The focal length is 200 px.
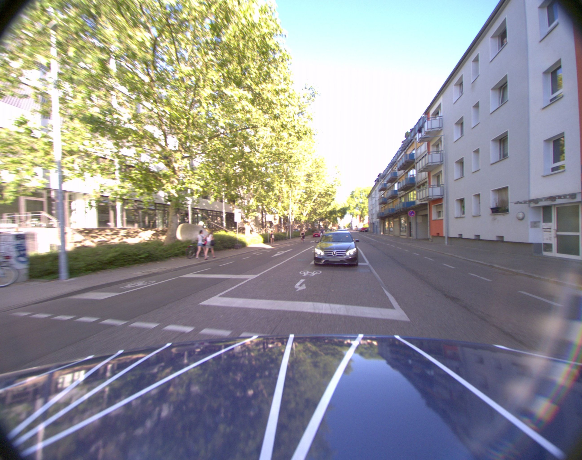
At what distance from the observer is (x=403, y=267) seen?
8.79m

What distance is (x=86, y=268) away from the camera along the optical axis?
25.8 ft

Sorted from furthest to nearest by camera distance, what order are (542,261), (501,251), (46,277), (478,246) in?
(478,246)
(501,251)
(542,261)
(46,277)

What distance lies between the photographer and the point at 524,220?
917 centimetres

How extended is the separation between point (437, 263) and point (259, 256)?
10.1 m

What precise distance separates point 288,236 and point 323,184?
1423 centimetres

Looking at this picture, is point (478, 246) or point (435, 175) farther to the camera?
point (435, 175)

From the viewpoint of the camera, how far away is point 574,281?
5.87 m

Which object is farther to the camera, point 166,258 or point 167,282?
point 166,258

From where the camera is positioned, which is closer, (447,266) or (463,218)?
(447,266)

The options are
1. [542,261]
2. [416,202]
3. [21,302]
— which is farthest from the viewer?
[416,202]

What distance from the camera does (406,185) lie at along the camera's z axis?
24.1 m

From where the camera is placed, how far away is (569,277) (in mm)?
6244

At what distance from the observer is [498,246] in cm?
1104

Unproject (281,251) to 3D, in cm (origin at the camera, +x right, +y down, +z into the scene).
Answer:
(-87, 158, 1664)

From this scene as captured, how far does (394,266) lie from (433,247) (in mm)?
9119

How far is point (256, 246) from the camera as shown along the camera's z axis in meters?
20.8

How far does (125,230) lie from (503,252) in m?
26.4

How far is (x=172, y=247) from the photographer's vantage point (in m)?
12.0

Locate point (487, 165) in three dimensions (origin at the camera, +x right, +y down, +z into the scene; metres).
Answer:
(11.01, -3.78, 11.51)

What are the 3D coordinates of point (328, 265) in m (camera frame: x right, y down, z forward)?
(1.66, 1.53, 9.46)

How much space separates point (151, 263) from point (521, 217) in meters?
17.8

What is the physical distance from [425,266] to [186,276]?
1024cm
